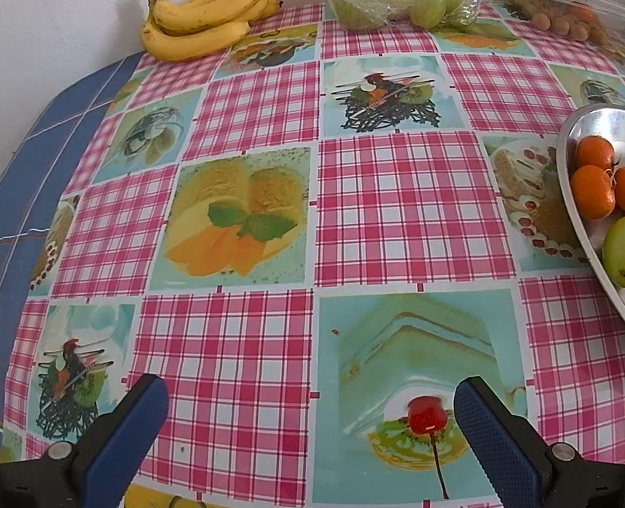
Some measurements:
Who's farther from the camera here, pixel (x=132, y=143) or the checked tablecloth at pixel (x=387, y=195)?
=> Comparing the checked tablecloth at pixel (x=387, y=195) and pixel (x=132, y=143), the more distant object is pixel (x=132, y=143).
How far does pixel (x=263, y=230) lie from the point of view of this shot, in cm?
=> From where the picture was taken, pixel (x=263, y=230) is about 23.2 cm away.
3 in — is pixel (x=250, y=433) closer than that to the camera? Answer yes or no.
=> No.
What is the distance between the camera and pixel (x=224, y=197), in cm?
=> Pixel (x=224, y=197) sits 25.5 cm from the camera.
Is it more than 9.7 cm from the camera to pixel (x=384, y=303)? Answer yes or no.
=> Yes.
